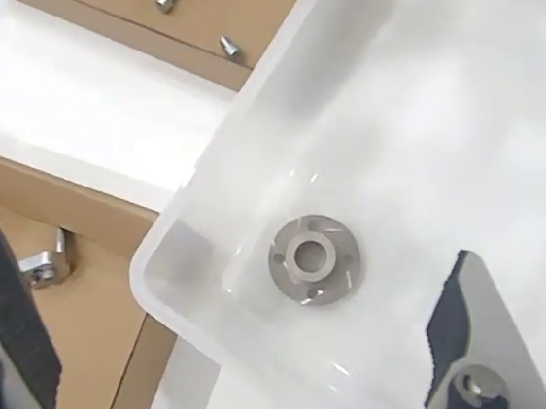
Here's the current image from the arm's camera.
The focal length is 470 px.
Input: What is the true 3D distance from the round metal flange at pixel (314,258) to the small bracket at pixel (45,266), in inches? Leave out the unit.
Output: 7.2
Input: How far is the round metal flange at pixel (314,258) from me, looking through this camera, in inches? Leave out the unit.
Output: 10.6
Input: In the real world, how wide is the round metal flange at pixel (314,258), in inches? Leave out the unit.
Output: 2.1
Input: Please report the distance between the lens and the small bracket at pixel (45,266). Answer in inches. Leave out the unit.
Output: 12.7
